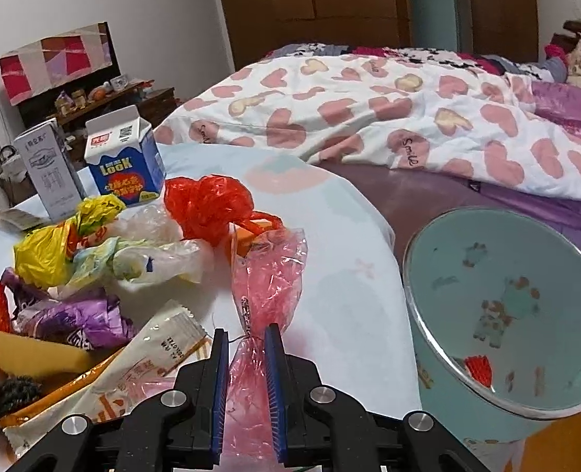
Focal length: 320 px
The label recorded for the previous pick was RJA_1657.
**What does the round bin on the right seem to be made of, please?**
It seems to be made of plastic.

**Given 44 cm, is the bed located at (429, 111) nearer the camera than that? Yes or no?**
no

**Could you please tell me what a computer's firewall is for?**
A firewall monitors network traffic and blocks connections that its rules do not allow.

**Estimate the distance from the camera to the pink plastic bag located at (267, 289). Round it. Reply in plain English.**
About 13 cm.

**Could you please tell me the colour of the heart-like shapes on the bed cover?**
Mostly dusty pink

**At what distance from the camera does point (290, 215) appear? Round it. Reply in plain English.**
Estimated at 28 cm.

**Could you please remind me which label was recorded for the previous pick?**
The label recorded for the previous pick was RJA_1657.

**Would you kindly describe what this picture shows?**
A gripper reaches over a white table scattered with wrappers and cartons, with a bin to the right and a bed in the background.

**If I'm looking through this camera, how far away is point (459, 57)? Round it. Reply in plain English.**
About 142 cm.

